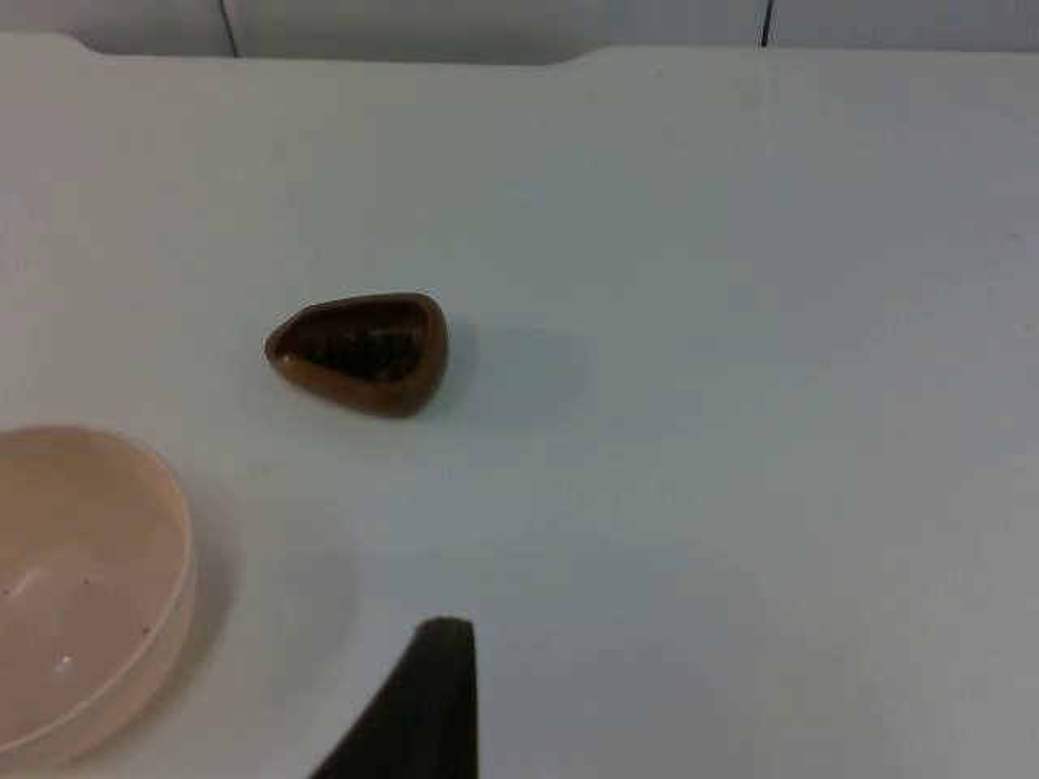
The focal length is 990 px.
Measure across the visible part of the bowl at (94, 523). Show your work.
True span ~ 12.5 cm
Opposite edges: (97, 430), (97, 742)
Span in the image = 742 - 430 = 312 px
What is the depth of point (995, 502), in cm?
46.1
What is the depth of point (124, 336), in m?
0.551
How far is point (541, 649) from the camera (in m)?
0.420
